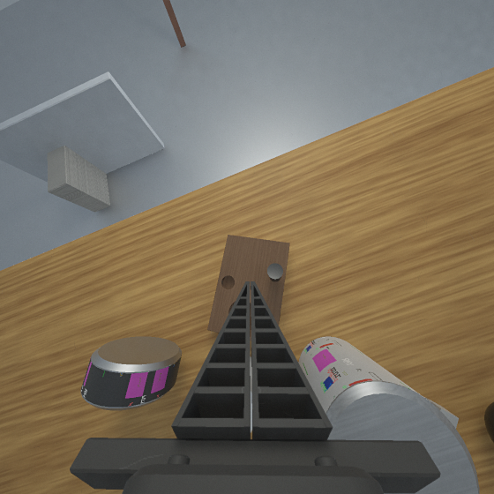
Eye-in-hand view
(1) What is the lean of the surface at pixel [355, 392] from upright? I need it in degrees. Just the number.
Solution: 45
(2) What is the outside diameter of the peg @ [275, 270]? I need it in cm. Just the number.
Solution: 1.4
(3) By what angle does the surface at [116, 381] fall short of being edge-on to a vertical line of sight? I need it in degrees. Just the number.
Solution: 72
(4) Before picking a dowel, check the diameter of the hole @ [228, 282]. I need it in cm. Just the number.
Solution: 1.7
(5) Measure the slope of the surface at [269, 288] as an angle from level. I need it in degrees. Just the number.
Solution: 0
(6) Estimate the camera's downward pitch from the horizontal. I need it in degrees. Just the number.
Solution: 74
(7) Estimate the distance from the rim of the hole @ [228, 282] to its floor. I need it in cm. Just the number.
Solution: 0.7
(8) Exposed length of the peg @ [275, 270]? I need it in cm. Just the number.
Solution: 6.1
